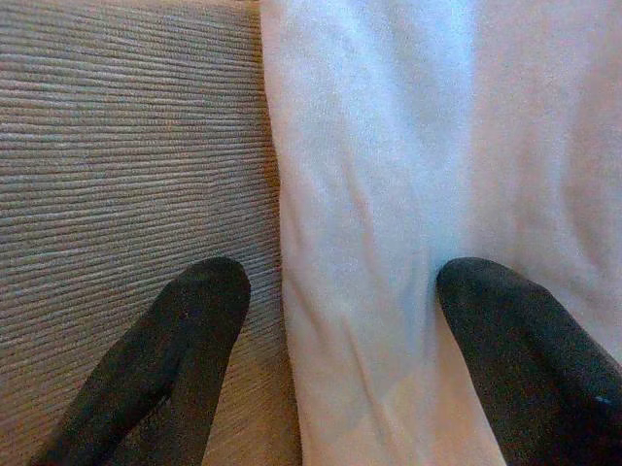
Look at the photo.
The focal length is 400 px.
I'd like to know which is nearer the camera: the spot at (x=307, y=87) or the spot at (x=577, y=425). Tell me briefly.
Answer: The closer one is the spot at (x=577, y=425).
I'd like to know which is nearer the camera: the spot at (x=36, y=152) or the spot at (x=481, y=196). Tell me briefly.
Answer: The closer one is the spot at (x=36, y=152).
distance camera the spot at (x=148, y=205)
Tell me briefly.
Answer: It's about 9.1 cm away.
